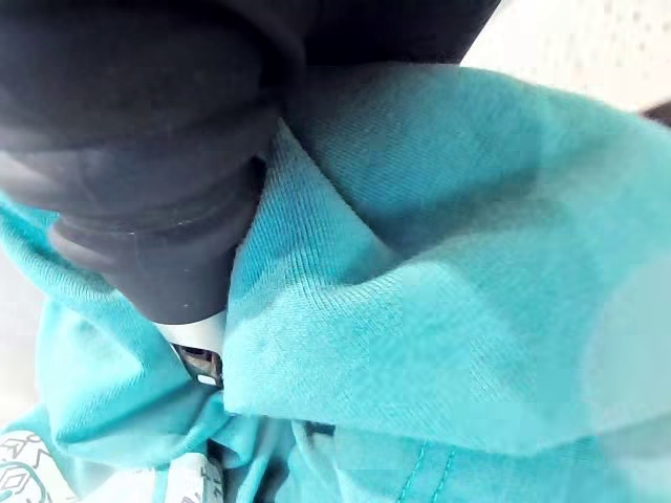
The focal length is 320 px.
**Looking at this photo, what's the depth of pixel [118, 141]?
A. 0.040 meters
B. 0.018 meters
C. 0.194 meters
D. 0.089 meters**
A

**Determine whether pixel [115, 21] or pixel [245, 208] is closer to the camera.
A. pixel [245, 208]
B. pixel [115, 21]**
B

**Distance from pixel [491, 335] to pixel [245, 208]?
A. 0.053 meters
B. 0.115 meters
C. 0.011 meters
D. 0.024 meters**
A

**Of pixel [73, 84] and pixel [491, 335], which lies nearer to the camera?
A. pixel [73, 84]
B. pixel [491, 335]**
A

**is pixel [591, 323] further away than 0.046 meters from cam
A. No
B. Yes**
B

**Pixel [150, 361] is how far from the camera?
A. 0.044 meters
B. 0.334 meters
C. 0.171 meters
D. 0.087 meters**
D

